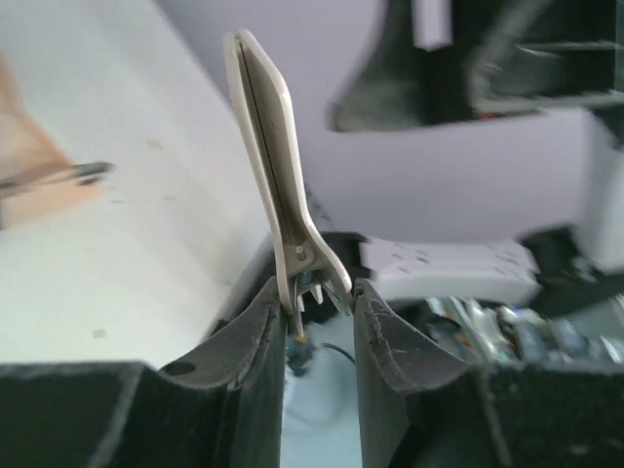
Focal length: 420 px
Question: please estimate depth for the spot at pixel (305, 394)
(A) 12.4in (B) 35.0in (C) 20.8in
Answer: (C) 20.8in

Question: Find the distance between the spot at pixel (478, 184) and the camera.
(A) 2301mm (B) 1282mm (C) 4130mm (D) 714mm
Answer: (D) 714mm

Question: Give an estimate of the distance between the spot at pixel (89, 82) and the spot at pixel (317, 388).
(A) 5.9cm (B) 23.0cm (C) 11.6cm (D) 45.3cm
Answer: (D) 45.3cm

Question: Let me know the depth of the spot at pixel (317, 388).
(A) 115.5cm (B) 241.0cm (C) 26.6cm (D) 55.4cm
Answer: (D) 55.4cm

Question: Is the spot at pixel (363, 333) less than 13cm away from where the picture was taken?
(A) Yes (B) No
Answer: (A) Yes

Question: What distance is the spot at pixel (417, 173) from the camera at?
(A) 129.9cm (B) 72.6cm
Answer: (B) 72.6cm

